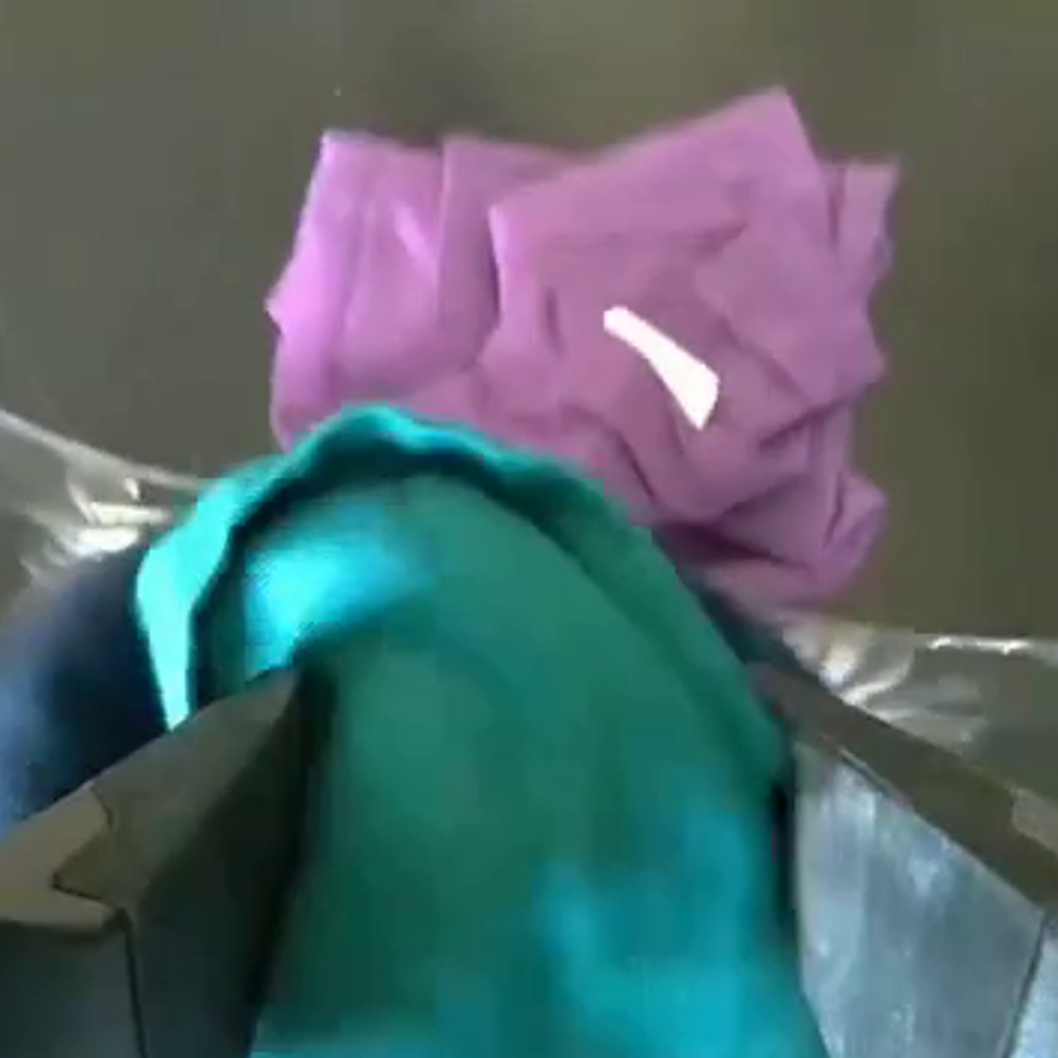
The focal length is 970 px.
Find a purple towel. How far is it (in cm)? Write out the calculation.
Location: (473, 252)
Opposite edges: (281, 334), (879, 351)
Span in the image = √((879 - 281)² + (351 - 334)²) = 598 px
Physical span ≈ 15.1 cm
Distance from the camera = focal length · physical span / span in the image = 970 · 15.1 / 598 = 24.5 cm
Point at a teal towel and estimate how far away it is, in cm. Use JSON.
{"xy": [539, 922], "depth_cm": 8.5}
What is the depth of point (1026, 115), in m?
0.290
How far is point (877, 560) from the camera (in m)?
0.263
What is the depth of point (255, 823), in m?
0.081
